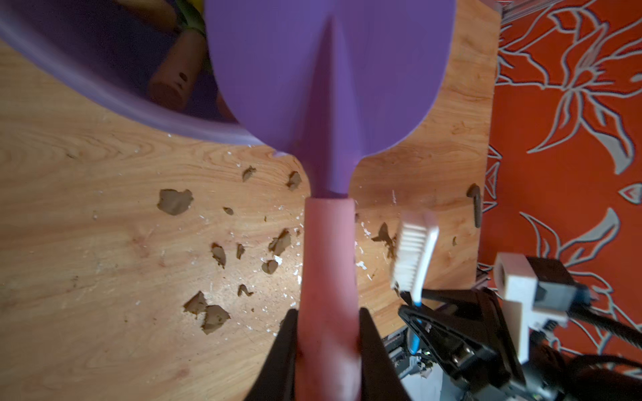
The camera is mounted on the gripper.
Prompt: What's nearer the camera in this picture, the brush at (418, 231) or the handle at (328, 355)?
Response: handle

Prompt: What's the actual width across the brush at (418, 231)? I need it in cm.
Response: 3.1

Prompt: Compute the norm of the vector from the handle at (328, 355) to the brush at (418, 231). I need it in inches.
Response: 6.3

